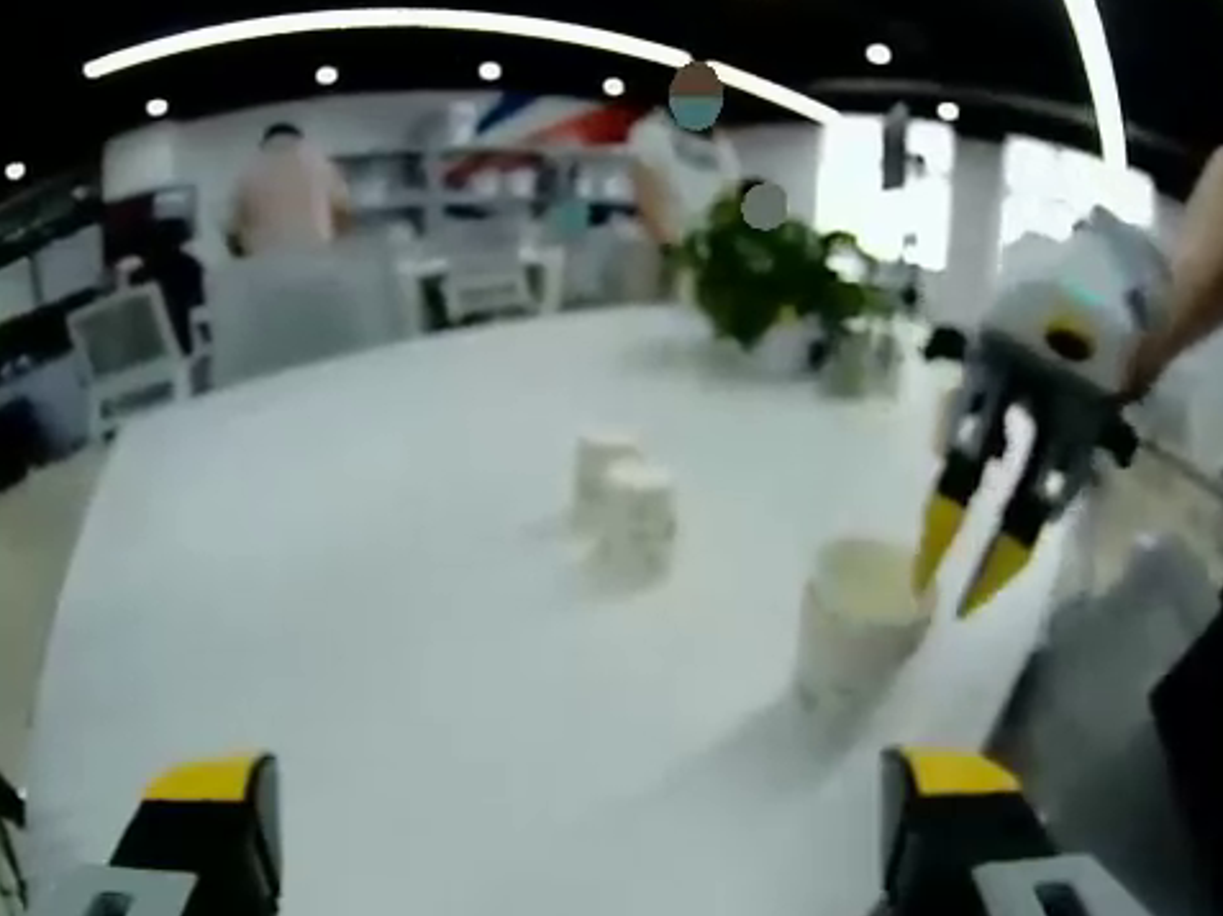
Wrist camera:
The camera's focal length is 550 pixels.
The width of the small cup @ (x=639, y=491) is 0.054 m.
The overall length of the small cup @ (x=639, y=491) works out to 0.088 m.
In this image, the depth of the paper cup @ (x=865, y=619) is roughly 0.225 m.
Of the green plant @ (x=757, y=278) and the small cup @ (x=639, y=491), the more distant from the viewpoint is the green plant.
